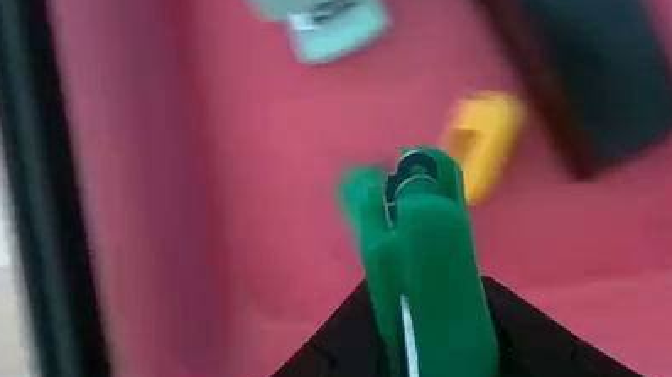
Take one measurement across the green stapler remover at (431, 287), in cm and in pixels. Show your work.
Physical size ~ 1.4 cm
Edge pixels: (371, 302), (478, 277)
Size in the image = sqrt((478 - 371)**2 + (302 - 277)**2) = 110 px
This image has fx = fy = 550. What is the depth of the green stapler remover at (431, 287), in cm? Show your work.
Depth = focal length * physical size / size in the image = 550 * 1.4 / 110 = 7.0 cm
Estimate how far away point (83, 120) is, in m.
0.163
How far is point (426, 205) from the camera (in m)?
0.066
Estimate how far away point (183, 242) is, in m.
0.195
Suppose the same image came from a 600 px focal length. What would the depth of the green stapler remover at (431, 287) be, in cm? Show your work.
Depth = focal length * physical size / size in the image = 600 * 1.4 / 110 = 7.6 cm
